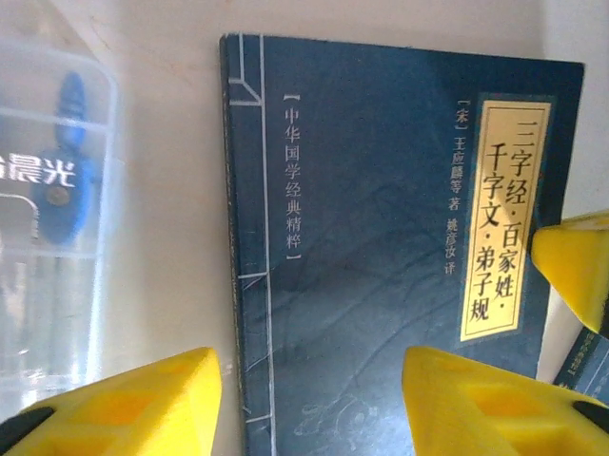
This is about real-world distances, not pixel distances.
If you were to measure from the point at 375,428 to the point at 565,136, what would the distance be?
0.436 ft

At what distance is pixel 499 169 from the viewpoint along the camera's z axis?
5.29 inches

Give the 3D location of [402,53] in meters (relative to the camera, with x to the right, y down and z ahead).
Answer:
(0.030, -0.053, 0.112)

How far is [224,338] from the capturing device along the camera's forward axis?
123 mm

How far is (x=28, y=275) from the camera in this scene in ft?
0.285

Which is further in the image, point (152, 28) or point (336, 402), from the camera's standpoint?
point (336, 402)

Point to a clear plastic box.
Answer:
(57, 114)

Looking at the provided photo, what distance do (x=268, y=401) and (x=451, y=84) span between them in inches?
4.72

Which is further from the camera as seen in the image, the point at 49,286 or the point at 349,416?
the point at 349,416

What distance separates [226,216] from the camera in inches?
4.53

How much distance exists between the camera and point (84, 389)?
71mm

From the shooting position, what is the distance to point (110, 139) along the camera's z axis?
0.091 m

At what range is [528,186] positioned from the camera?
0.463 feet

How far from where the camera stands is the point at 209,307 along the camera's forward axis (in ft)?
0.391

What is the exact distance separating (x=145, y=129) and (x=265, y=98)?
34 millimetres

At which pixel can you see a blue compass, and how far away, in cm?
(71, 171), 8.6 cm

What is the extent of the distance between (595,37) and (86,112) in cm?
18.9

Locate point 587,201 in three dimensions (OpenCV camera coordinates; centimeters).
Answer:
(13.0, -1.2, 17.0)

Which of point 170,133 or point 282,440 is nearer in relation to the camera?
point 170,133
